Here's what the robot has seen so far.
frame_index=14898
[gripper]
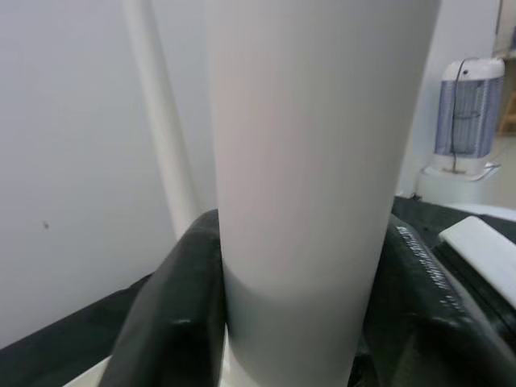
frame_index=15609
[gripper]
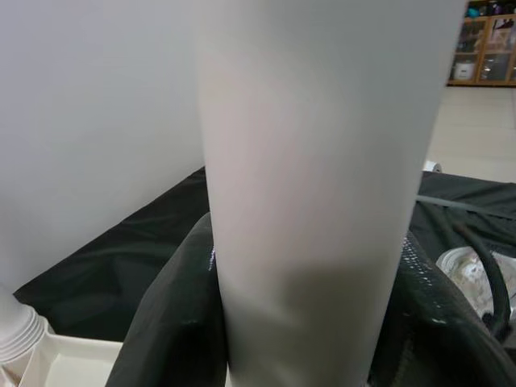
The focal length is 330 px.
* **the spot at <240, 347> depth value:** 6.3 centimetres.
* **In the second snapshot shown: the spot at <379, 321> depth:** 6.1 centimetres.
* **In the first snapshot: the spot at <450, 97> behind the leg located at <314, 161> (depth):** 79.5 centimetres.
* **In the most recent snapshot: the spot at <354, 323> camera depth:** 5.8 centimetres.
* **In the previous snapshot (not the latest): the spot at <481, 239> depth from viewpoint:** 10.6 centimetres.
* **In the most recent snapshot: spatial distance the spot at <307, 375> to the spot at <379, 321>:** 1.7 centimetres.
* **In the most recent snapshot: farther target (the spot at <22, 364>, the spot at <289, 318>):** The spot at <22, 364>.
